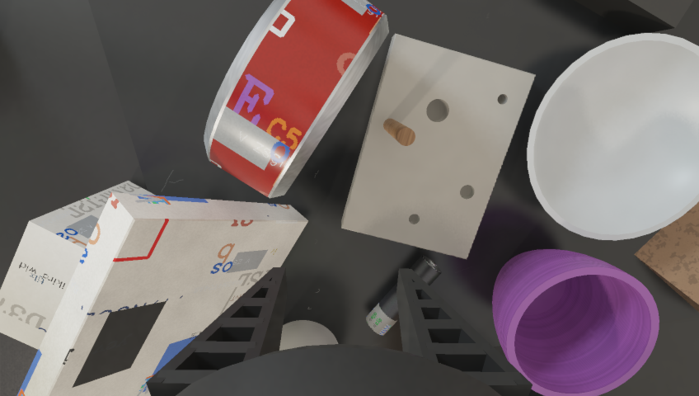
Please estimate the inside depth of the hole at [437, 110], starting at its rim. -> 0.3 inches.
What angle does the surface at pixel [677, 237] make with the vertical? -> 65 degrees.
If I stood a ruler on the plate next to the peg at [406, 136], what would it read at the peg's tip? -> 2.1 inches.
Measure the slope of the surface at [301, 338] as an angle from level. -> 81 degrees.
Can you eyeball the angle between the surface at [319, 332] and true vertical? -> 12 degrees.
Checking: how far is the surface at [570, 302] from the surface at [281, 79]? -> 8.1 inches.
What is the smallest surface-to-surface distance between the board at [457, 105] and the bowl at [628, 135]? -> 0.3 inches.
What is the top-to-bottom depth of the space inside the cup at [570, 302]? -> 1.9 inches.
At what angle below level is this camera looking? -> 75 degrees.
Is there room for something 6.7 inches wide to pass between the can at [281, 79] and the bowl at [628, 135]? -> No.
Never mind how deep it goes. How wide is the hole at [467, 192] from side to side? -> 0.3 inches.
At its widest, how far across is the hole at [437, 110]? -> 0.4 inches.
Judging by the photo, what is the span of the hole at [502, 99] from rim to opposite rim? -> 0.2 inches.
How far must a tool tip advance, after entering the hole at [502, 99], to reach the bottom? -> 0.4 inches.
